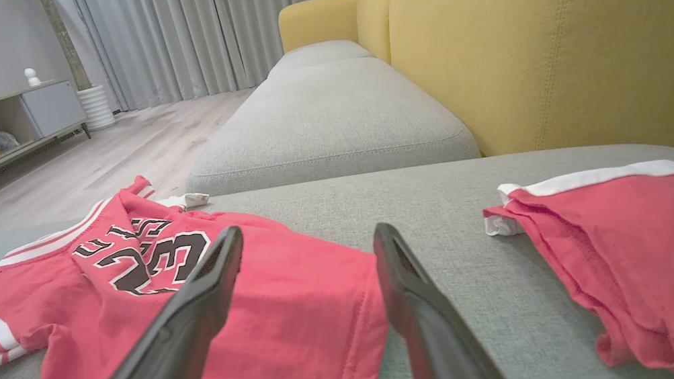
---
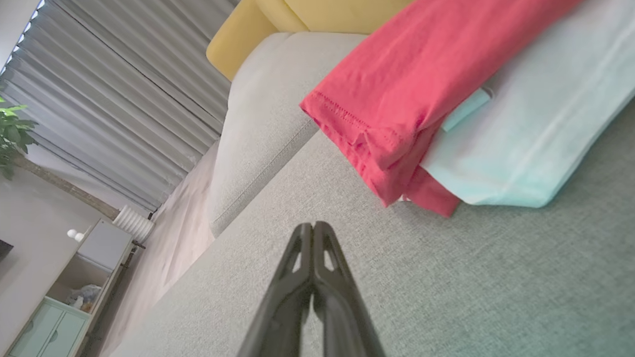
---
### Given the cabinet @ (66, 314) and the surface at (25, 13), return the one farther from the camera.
the surface at (25, 13)

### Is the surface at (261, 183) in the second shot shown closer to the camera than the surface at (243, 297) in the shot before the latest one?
no

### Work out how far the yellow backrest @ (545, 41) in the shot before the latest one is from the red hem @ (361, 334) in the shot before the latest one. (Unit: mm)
~502mm

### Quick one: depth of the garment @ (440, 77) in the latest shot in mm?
~157mm

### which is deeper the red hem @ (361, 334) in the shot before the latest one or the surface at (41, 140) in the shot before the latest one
the surface at (41, 140) in the shot before the latest one

